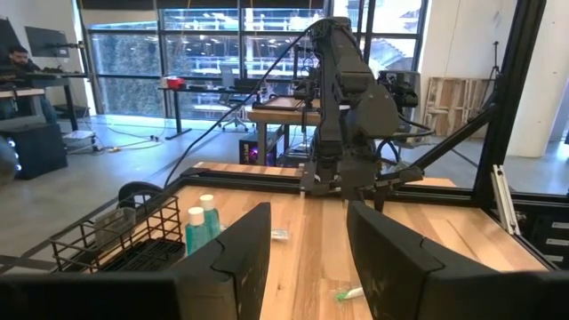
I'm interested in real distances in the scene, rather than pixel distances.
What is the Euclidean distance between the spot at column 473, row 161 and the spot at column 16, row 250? 4.46 metres
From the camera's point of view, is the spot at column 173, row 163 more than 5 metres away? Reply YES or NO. NO
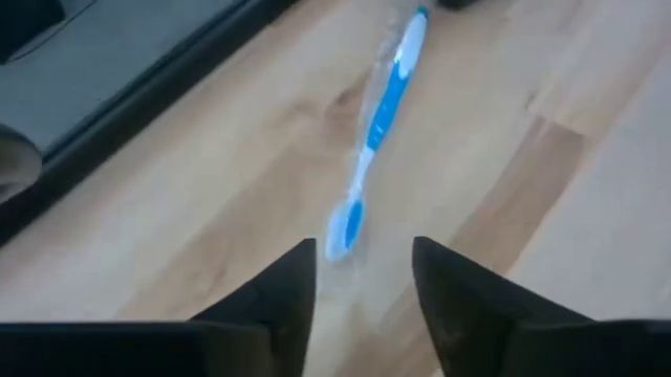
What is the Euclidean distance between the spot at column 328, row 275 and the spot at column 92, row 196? 0.16 metres
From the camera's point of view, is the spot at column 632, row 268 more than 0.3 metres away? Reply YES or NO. NO
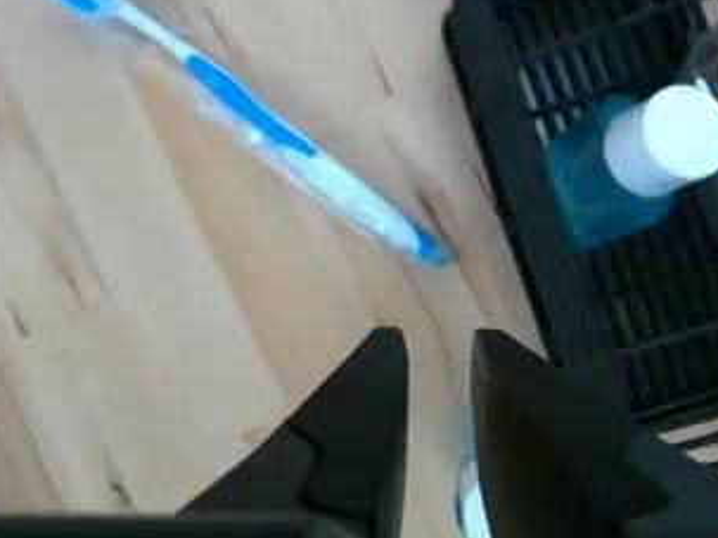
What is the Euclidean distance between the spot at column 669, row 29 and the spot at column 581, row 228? 0.10 metres
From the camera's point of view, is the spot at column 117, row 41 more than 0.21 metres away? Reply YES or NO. YES
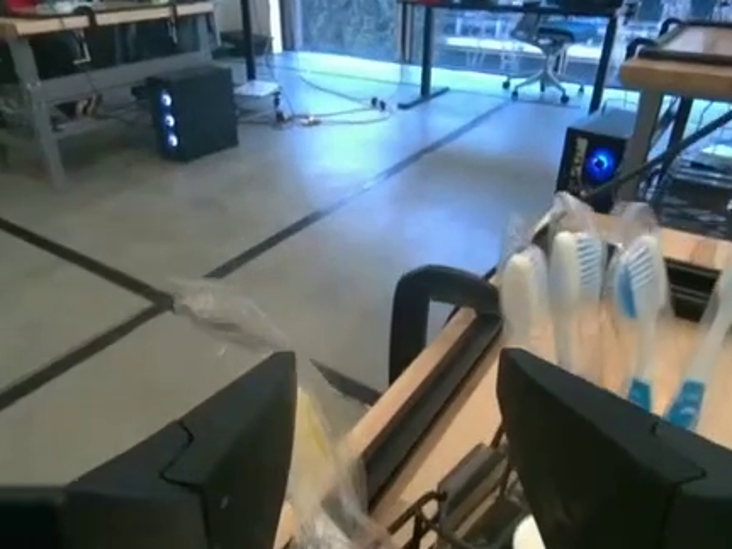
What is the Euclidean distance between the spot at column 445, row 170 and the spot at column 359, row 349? 1.68 metres
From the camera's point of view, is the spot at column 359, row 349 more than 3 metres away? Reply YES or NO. NO
